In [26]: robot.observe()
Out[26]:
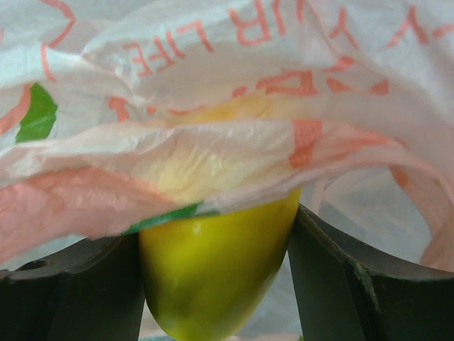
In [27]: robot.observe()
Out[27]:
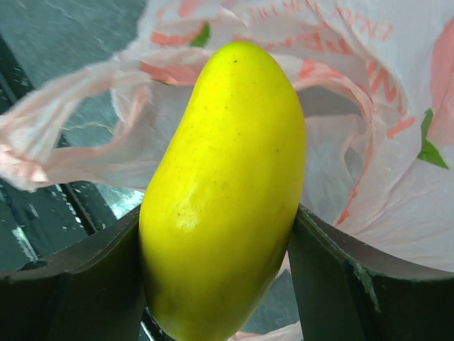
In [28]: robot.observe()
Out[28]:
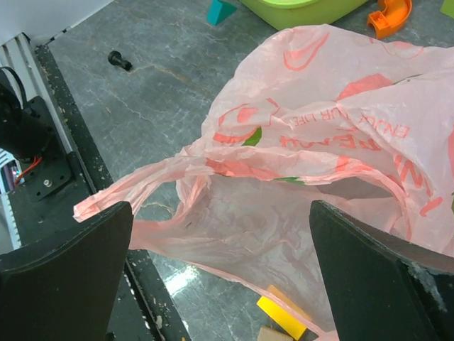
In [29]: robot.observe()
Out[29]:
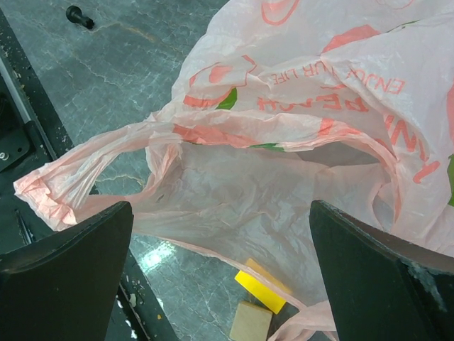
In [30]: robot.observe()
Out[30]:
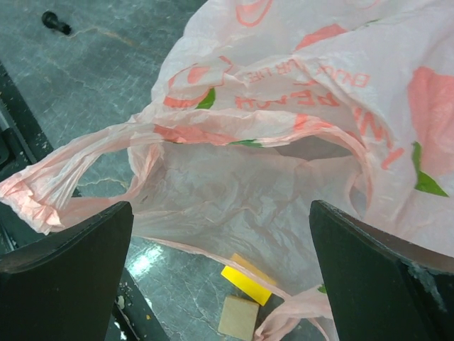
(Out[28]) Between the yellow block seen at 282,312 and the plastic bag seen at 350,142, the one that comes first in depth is the plastic bag.
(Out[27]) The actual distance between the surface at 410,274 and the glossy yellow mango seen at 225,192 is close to 2.1 inches.
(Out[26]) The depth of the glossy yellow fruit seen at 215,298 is 4.0 inches.
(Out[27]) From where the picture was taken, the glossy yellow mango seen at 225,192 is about 3.8 inches away.
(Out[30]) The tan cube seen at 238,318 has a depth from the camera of 10.5 inches.
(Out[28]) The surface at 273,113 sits 10.4 inches from the camera.
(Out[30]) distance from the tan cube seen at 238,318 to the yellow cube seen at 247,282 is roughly 1.3 inches
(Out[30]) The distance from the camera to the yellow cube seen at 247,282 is 11.4 inches.
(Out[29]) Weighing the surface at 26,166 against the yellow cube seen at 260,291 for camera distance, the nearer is the yellow cube seen at 260,291.
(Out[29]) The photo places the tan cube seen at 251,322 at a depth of 10.3 inches.
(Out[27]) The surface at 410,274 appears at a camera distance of 2.5 inches.
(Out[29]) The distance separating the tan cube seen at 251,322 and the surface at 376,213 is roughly 5.5 inches.
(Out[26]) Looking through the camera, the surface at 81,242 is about 3.6 inches away.
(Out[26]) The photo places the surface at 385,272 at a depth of 2.5 inches.
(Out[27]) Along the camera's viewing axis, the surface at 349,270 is 2.9 inches out.
